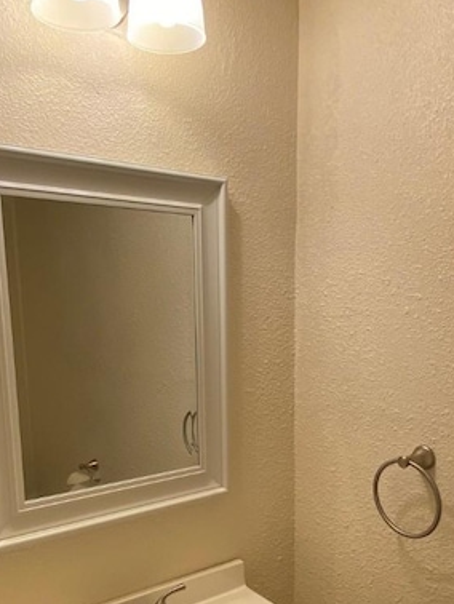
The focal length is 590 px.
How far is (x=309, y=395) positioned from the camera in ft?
4.59

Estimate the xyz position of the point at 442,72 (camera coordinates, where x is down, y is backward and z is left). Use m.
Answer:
(-0.40, -1.15, -0.39)

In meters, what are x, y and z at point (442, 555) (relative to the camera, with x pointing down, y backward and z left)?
(0.50, -1.09, -0.43)

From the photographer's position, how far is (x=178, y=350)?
4.14ft

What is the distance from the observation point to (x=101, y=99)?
118cm

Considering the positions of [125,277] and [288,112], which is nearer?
[125,277]

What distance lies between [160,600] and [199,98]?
41.1 inches

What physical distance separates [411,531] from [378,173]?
0.74m

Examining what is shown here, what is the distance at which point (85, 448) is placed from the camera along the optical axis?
1.13 metres

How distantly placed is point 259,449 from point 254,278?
40 cm

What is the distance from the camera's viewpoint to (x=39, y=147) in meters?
1.12

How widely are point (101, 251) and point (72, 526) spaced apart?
1.75 feet

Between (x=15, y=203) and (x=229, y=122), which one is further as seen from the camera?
(x=229, y=122)

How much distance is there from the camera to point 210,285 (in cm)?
128

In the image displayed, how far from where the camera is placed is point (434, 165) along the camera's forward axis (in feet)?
3.79

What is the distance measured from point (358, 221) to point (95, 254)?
0.55 m

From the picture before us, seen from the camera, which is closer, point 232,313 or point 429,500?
point 429,500

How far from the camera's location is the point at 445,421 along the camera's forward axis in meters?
1.11

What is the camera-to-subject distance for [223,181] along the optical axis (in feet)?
4.23

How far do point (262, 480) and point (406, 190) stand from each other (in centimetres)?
71

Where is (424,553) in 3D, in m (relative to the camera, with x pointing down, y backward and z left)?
(0.52, -1.13, -0.40)
